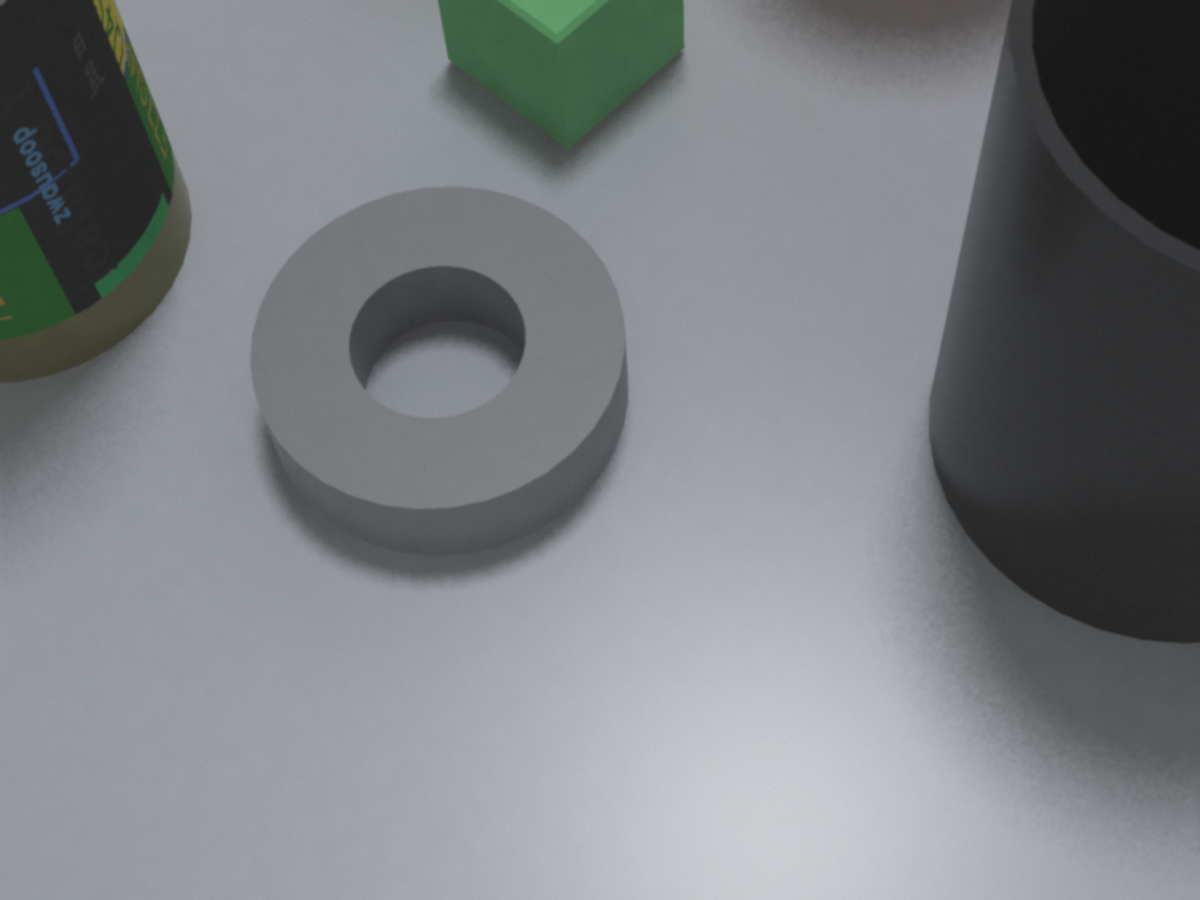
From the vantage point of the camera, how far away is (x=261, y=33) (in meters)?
0.41

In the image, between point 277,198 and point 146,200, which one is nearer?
point 146,200

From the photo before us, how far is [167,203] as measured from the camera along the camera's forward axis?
37.2 cm

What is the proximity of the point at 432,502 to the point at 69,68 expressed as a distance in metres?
0.09

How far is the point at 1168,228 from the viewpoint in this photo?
1.205ft

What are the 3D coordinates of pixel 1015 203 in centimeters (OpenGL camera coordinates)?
(5.8, 3.4, -27.4)

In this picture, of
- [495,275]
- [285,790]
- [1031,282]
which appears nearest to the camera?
[1031,282]

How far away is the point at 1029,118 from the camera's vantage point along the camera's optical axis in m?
0.26

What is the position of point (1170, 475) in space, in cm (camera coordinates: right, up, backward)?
(8.4, -0.4, -28.9)

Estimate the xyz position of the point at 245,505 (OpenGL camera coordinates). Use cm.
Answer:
(-6.5, -1.0, -35.9)

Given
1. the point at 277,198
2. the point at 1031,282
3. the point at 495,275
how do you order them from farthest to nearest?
1. the point at 277,198
2. the point at 495,275
3. the point at 1031,282

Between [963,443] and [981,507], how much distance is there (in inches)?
0.50

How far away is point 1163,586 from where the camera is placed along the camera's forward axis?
319mm

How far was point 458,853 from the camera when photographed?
0.33 metres

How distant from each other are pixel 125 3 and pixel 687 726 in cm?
20.2

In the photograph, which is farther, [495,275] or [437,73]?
[437,73]

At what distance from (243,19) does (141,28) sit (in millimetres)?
22

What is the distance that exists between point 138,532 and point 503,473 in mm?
71

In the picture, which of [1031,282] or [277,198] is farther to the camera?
[277,198]

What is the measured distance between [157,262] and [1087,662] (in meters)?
0.19

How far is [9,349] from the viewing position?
364mm

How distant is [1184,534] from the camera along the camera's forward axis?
0.992 ft

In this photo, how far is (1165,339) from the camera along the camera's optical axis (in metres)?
0.26
